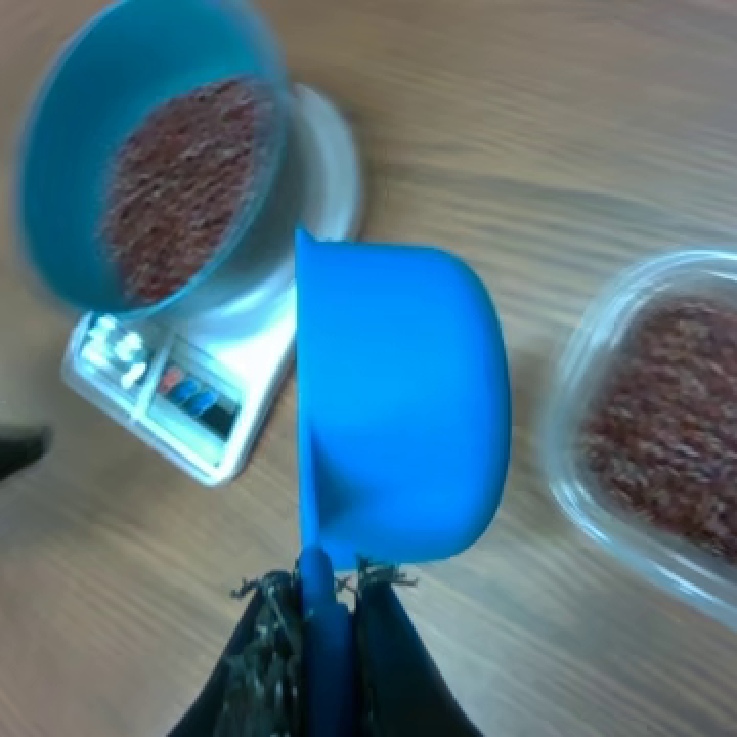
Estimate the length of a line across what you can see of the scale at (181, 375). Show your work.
Real size ≈ 22.3 cm
Edges: (134, 431), (352, 131)
Size in pixels = √((352 − 134)² + (431 − 131)²) = 371 px
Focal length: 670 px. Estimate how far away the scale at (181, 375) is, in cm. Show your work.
Distance from the camera = focal length × real size ÷ size in pixels = 670 × 22.3 ÷ 371 = 40.3 cm
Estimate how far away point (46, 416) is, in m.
0.470
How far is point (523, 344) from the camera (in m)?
0.328
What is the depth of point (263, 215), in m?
0.290
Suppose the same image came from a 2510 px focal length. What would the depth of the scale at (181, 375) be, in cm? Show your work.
Distance from the camera = focal length × real size ÷ size in pixels = 2510 × 22.3 ÷ 371 = 150.9 cm
